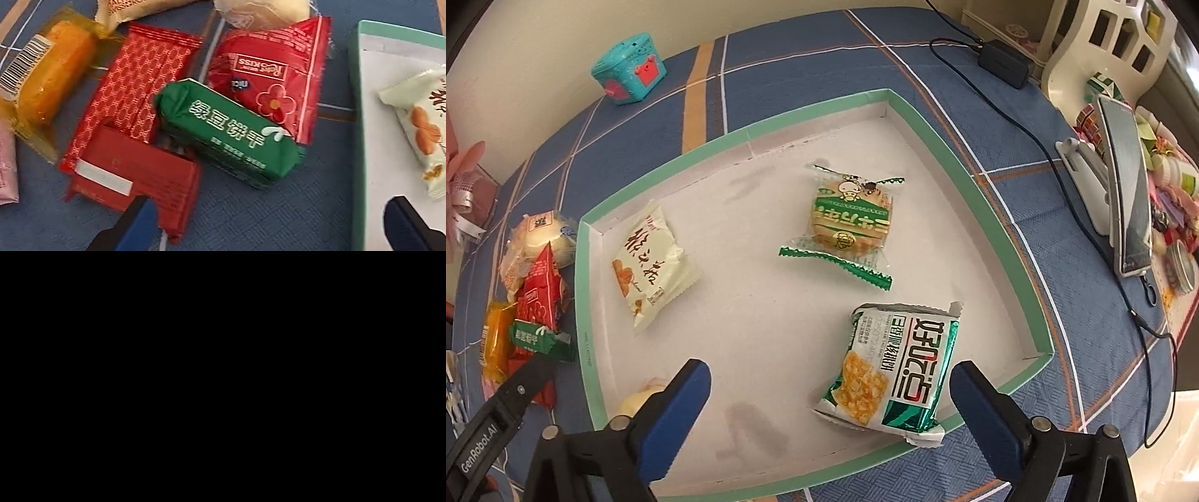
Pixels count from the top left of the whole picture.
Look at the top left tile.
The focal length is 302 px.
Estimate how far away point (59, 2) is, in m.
0.22
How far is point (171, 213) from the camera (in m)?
0.14
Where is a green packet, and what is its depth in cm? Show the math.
Position in the image: (231, 133)
Edges: (157, 94), (291, 170)
Span in pixels = sqrt((291 - 157)^2 + (170 - 94)^2) = 154 px
Physical span: about 7.6 cm
Distance = focal length * physical span / span in pixels = 302 * 7.6 / 154 = 14.9 cm
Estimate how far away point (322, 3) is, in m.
0.23
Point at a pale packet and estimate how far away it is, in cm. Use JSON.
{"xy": [437, 133], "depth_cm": 17.1}
